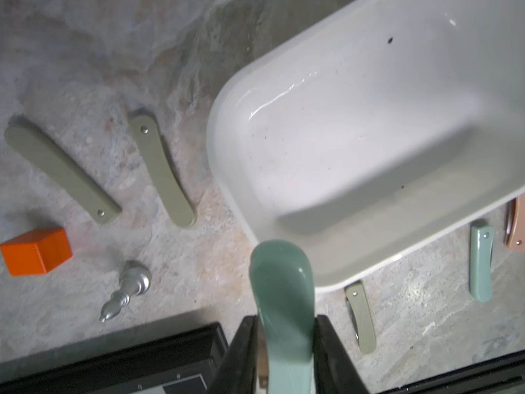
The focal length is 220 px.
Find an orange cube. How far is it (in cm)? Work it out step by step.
Pixel: (35, 251)
Edges: (29, 231), (45, 273)
Size in the image = √((45 − 29)² + (273 − 231)²) = 45 px
True size ≈ 3.9 cm
Distance from the camera = focal length × true size ÷ size in the image = 220 × 3.9 ÷ 45 = 19.1 cm
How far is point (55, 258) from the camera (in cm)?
19.9
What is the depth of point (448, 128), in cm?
21.4
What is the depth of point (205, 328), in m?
0.251
